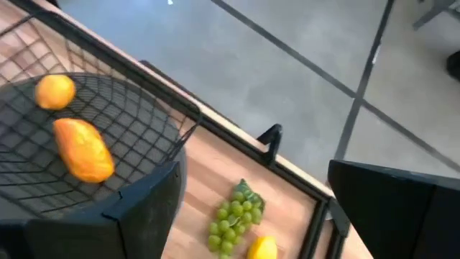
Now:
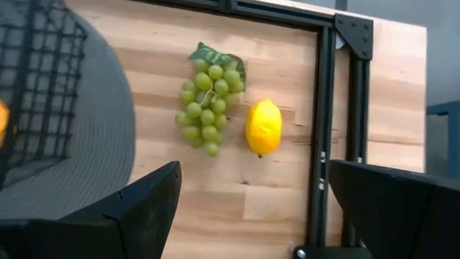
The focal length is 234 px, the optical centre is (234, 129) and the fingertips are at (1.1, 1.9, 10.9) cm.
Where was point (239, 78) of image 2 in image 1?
[260, 215]
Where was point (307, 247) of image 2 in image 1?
out of view
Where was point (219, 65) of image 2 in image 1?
[250, 202]
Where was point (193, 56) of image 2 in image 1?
[236, 188]
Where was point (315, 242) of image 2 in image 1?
out of view
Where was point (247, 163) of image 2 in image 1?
out of view
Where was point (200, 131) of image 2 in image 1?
[221, 242]
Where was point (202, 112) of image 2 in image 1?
[228, 229]
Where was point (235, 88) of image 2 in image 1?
[254, 220]
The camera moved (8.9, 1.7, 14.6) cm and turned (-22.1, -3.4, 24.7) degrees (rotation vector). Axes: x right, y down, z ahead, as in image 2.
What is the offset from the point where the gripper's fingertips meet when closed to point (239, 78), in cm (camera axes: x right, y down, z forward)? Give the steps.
In image 1: (260, 215)
Lens distortion: small
With the camera's turn undone = (260, 215) rotated by (22.1, 3.4, -24.7) degrees = (286, 104)
Shift in x = 286 - 239 = 47 px
Pixels from centre = 286 - 234 = 52 px
Depth = (focal length * move right - pixels from centre * move ahead) / shift = (234 * 8.9 - 52 * 14.6) / 47 = (2082.6 - 759.2) / 47 = 1323.4 / 47 = 28.2 cm
Right of the camera = (x - centre x) * depth / focal length = (239 - 234) * 28.2 / 234 = 0.6 cm
Down from the camera = (y - centre y) * depth / focal length = (78 - 129) * 28.2 / 234 = -6.1 cm
From the fingertips = (right, down, depth) - fingertips = (0.6, -6.1, 28.2) - (1.1, 1.9, 10.9) = (-0.5, -8.0, 17.3) cm
If I closed now, would that point be between the fingertips? no
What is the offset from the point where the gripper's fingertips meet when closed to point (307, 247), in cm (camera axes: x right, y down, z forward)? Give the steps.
In image 1: out of view, so can't triangulate
Estimated depth: about 30.2 cm
Right of the camera = (x - centre x) * depth / focal length = (307 - 234) * 30.2 / 234 = 9.4 cm
Down from the camera = (y - centre y) * depth / focal length = (247 - 129) * 30.2 / 234 = 15.2 cm
From the fingertips = (right, down, depth) - fingertips = (9.4, 15.2, 30.2) - (1.1, 1.9, 10.9) = (8.3, 13.3, 19.3) cm
If I closed now, would that point be between the fingertips? no
